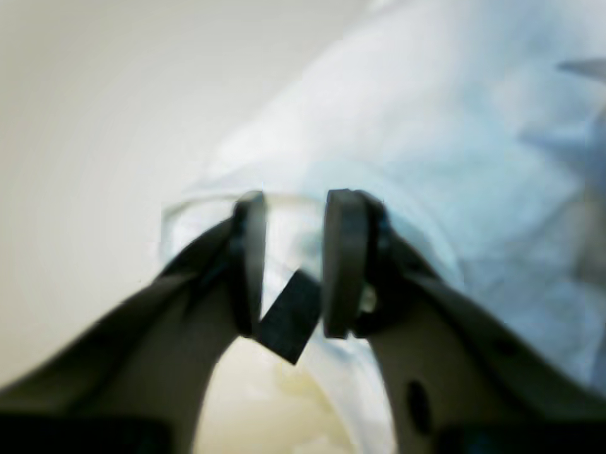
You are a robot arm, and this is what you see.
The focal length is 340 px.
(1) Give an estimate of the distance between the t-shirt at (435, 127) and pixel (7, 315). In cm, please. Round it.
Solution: 29 cm.
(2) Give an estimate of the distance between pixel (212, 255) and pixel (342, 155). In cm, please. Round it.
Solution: 13 cm.
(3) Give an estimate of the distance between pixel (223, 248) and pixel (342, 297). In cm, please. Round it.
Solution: 3 cm.
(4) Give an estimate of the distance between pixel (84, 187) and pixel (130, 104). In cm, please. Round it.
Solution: 6 cm.
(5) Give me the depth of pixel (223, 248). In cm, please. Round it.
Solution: 9 cm.
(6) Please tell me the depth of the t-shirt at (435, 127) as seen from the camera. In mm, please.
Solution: 187 mm.
